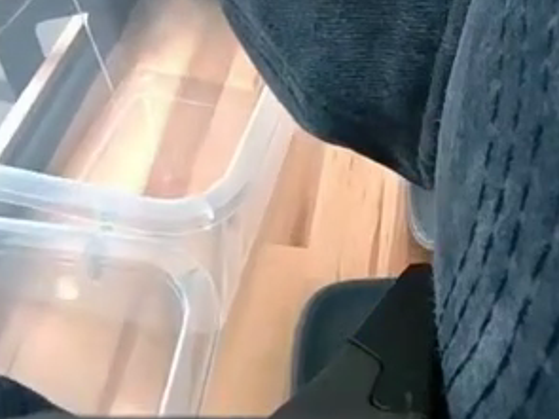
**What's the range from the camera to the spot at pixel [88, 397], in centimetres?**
Close to 36.2 cm.

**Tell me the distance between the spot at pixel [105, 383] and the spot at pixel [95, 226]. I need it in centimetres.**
Estimated: 15.3 cm.

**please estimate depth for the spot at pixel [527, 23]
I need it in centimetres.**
I'd estimate 6.3 cm.

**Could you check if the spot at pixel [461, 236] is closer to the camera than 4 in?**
yes

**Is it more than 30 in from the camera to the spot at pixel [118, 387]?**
no

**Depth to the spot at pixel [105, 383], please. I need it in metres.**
It's 0.366 m away.

